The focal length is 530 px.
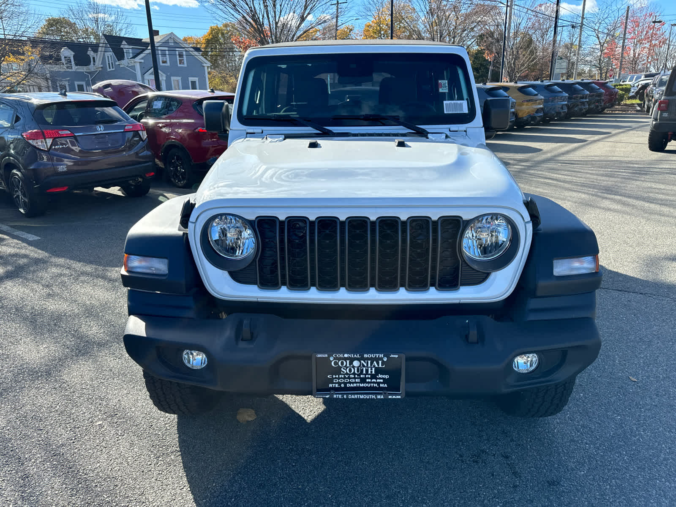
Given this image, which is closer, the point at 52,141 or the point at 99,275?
the point at 99,275

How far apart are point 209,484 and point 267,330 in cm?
84

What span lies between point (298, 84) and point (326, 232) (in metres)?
1.76

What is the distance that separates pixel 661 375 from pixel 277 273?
2.57m

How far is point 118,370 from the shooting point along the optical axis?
3.48 metres

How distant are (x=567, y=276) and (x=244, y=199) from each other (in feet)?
4.68

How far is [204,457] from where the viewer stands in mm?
2656

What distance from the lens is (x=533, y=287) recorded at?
89.4 inches

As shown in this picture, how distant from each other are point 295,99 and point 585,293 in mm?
2260

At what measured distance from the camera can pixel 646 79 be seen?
127 ft

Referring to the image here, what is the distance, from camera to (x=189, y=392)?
8.78 ft

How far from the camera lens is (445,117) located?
3568 mm

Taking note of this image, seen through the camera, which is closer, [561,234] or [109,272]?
[561,234]

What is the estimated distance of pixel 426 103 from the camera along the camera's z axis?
3604 mm

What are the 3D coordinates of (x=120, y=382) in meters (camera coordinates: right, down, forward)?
(-1.36, 0.81, 3.34)

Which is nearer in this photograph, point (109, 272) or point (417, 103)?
point (417, 103)

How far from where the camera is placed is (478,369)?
2.17 m

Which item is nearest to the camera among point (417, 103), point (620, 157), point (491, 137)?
point (417, 103)

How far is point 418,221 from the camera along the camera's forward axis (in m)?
2.23

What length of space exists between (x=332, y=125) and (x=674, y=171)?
9.39m

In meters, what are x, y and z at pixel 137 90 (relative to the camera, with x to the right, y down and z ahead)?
(-6.77, -5.52, 17.97)

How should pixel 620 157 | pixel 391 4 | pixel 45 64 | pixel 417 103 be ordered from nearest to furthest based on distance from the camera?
pixel 417 103 < pixel 620 157 < pixel 391 4 < pixel 45 64

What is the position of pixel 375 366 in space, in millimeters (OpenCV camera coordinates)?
(158, 473, 2225)
